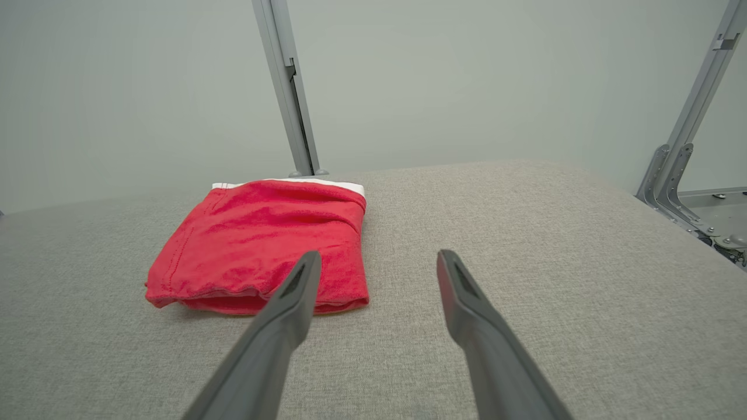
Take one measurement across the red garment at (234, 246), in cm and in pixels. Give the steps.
Physical size ≈ 15.8 cm
Edge pixels: (163, 247), (360, 246)
Apparent size = √((360 - 163)² + (247 - 246)²) = 197 px
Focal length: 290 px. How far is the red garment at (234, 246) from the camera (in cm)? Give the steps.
Distance = focal length × physical size / apparent size = 290 × 15.8 / 197 = 23.3 cm
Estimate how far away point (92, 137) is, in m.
0.72
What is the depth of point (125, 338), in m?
0.21
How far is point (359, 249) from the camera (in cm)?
23.7
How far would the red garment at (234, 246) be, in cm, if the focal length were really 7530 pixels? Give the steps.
Distance = focal length × physical size / apparent size = 7530 × 15.8 / 197 = 603.9 cm
